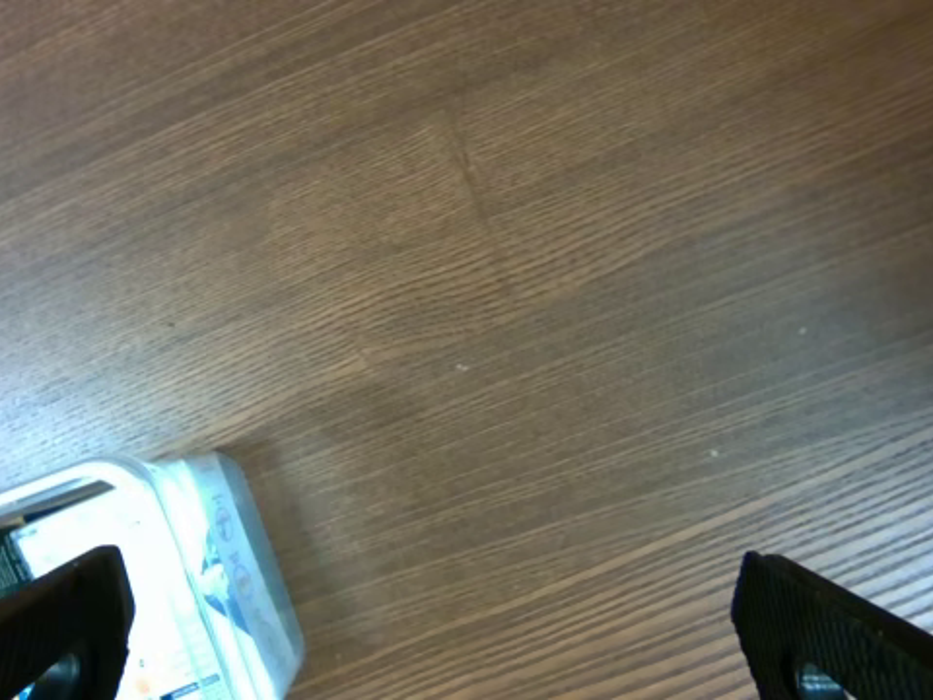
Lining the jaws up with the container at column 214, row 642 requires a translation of nine centimetres to the left and fourteen centimetres down.
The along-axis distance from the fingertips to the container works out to eleven centimetres.
